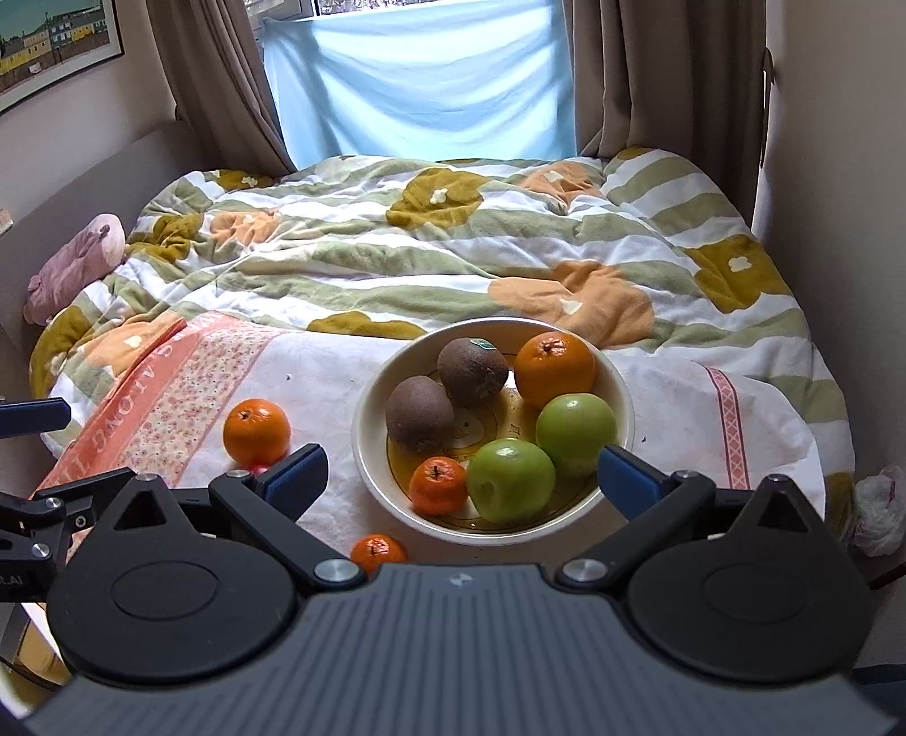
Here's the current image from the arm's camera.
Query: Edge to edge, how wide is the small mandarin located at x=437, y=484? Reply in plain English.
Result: 3.6 centimetres, roughly.
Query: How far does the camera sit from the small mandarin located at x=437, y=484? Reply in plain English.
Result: The small mandarin located at x=437, y=484 sits about 24.8 centimetres away.
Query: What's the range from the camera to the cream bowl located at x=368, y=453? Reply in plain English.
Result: The cream bowl located at x=368, y=453 sits about 27.9 centimetres away.
